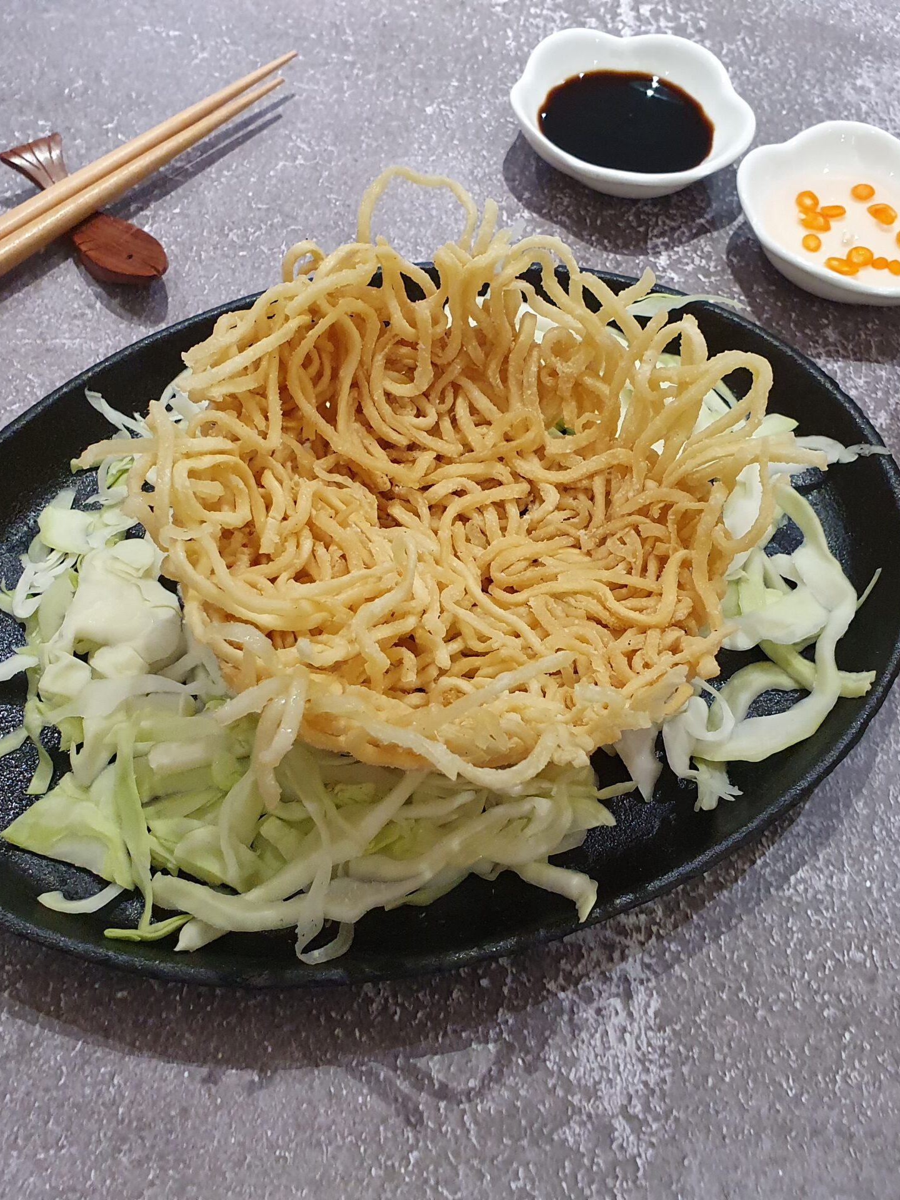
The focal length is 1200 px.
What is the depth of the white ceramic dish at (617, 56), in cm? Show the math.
Edges: (513, 110), (752, 110)
True size ≈ 7.4 cm
Size in the image = 752 − 513 = 239 px
Distance = focal length × true size ÷ size in the image = 1200 × 7.4 ÷ 239 = 37.2 cm
